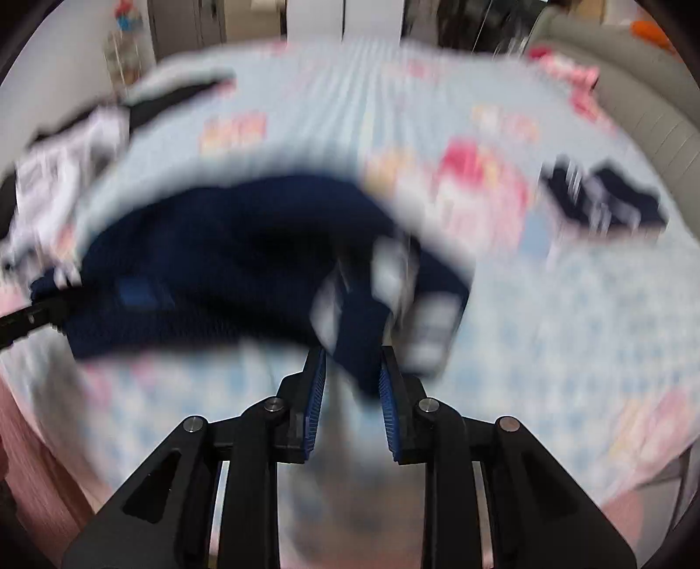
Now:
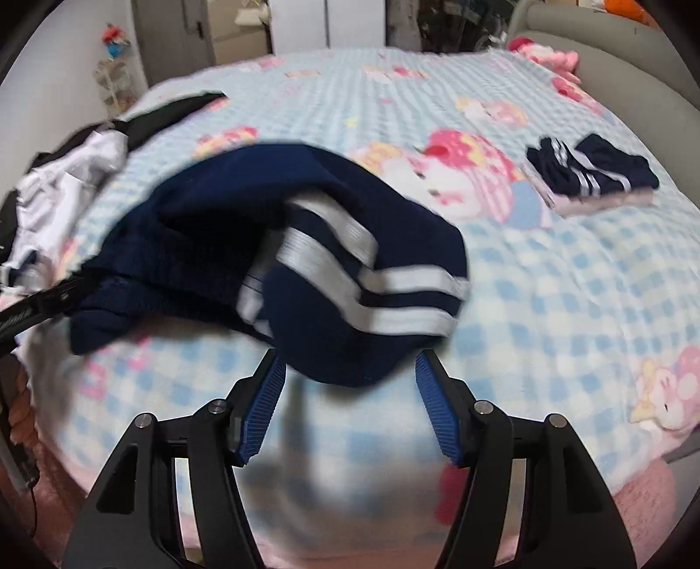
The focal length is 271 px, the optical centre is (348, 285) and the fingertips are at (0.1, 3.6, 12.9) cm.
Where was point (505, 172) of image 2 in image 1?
[519, 191]
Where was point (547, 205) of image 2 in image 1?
[557, 230]
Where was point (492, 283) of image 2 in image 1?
[497, 315]
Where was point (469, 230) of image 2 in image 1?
[479, 255]
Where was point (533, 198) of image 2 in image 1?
[545, 222]
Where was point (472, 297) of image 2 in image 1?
[477, 328]
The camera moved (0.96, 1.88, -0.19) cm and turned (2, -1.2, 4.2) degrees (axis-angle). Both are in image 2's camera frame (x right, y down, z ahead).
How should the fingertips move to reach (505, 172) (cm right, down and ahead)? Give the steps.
Same point in image 1: (519, 191)
Lens distortion: too large to triangulate
Depth by eye: about 24.2 cm
Right of the camera: about 17.3 cm
Down from the camera: about -12.4 cm
From the fingertips = (right, down, depth) - fingertips = (17.3, -12.4, 24.2) - (0.1, 3.6, 12.9) = (17.2, -16.0, 11.3) cm
If I closed now, would that point be between the fingertips? no
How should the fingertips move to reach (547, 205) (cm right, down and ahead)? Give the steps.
Same point in image 1: (557, 230)
Lens distortion: too large to triangulate
Depth by eye: about 21.0 cm
Right of the camera: about 20.1 cm
Down from the camera: about -8.1 cm
From the fingertips = (right, down, depth) - fingertips = (20.1, -8.1, 21.0) - (0.1, 3.6, 12.9) = (20.0, -11.7, 8.1) cm
If I closed now, would that point be between the fingertips? no
